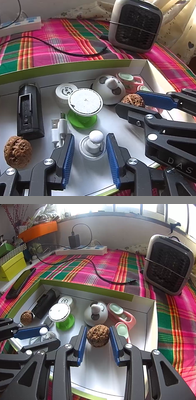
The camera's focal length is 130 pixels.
Along the viewing direction, how far away is the white knob at x=93, y=146?
[A] 10.7cm
[B] 46.1cm
[C] 95.7cm
[D] 22.2cm
=> A
the black case at x=29, y=109 vs the spot at pixel x=130, y=29, which is further away
[A] the black case at x=29, y=109
[B] the spot at pixel x=130, y=29
=> B
How far back from the lens is the spot at pixel x=28, y=6?
[A] 64.5cm
[B] 123.4cm
[C] 33.7cm
=> C
hey which is further back, the spot at pixel x=86, y=28 or the spot at pixel x=92, y=135
[A] the spot at pixel x=86, y=28
[B] the spot at pixel x=92, y=135
=> A
How far apart are the white knob at x=93, y=146 and the spot at pixel x=86, y=28 in real space, point to point?
[A] 36.4cm
[B] 129.0cm
[C] 55.5cm
[D] 84.6cm
=> A
Distance of the spot at pixel x=71, y=29 relative to the black case at x=29, y=109?
[A] 101.5cm
[B] 55.4cm
[C] 30.2cm
=> C
